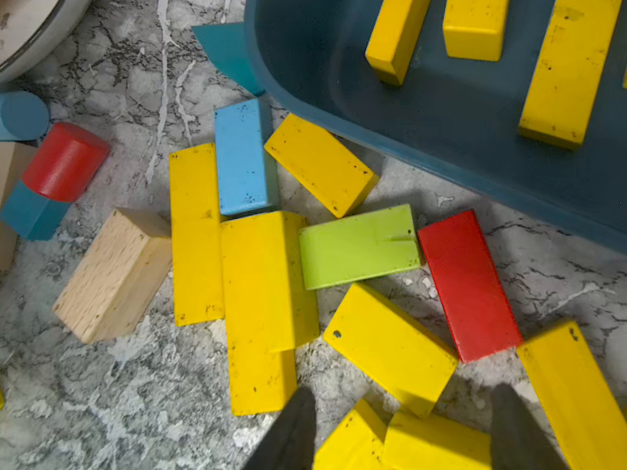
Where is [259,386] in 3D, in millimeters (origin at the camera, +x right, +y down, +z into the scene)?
(-23, 67, 220)

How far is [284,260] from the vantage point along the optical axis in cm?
20.7

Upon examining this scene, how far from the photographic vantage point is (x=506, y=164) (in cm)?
18.8

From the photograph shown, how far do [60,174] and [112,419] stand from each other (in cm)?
13.4

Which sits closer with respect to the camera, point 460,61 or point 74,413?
point 460,61

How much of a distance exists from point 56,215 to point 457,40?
0.261m

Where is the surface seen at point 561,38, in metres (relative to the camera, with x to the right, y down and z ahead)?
(0.118, -0.088, 0.166)

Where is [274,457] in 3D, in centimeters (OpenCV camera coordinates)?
(-0.5, 3.5, 7.9)

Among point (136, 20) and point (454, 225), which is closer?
point (454, 225)

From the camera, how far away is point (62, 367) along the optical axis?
290 mm

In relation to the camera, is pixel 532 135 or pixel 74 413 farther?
pixel 74 413

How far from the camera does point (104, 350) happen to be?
0.916 ft

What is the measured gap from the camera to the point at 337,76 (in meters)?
0.225

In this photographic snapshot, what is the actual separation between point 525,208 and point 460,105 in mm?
90

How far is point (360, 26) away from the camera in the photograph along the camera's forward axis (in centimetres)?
22.3

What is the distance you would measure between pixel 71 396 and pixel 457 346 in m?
0.227

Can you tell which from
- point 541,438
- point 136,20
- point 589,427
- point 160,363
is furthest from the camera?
point 136,20

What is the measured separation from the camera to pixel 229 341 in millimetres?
229

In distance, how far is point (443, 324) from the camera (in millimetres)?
200

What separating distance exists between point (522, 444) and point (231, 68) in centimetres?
20.7

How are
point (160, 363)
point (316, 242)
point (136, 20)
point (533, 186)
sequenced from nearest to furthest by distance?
point (533, 186) < point (316, 242) < point (160, 363) < point (136, 20)

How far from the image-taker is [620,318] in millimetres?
167

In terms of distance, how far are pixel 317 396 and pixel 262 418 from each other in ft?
0.106
